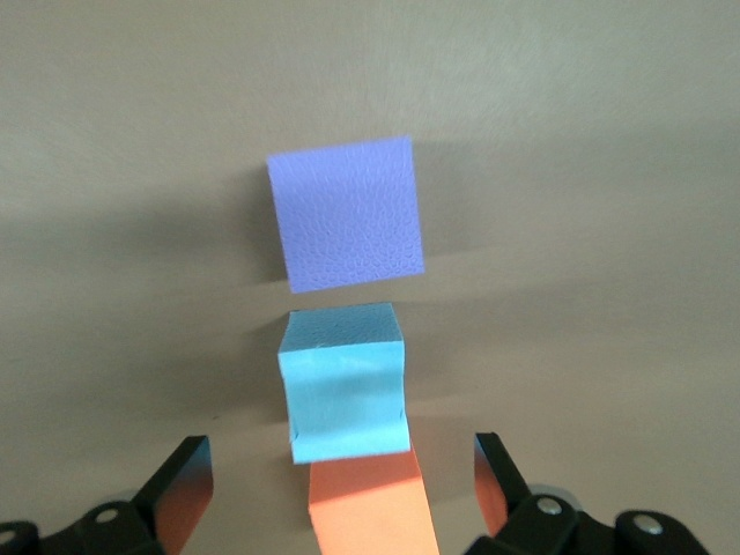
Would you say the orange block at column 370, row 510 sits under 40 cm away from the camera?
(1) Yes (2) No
1
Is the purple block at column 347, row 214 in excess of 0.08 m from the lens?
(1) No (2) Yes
2
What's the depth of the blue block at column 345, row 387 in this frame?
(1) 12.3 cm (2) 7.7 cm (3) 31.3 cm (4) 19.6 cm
4
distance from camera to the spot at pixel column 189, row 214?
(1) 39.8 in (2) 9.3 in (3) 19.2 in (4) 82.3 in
2
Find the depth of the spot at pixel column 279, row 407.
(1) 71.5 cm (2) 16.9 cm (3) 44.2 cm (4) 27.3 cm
4
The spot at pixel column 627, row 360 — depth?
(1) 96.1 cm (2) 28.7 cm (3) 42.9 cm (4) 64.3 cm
2
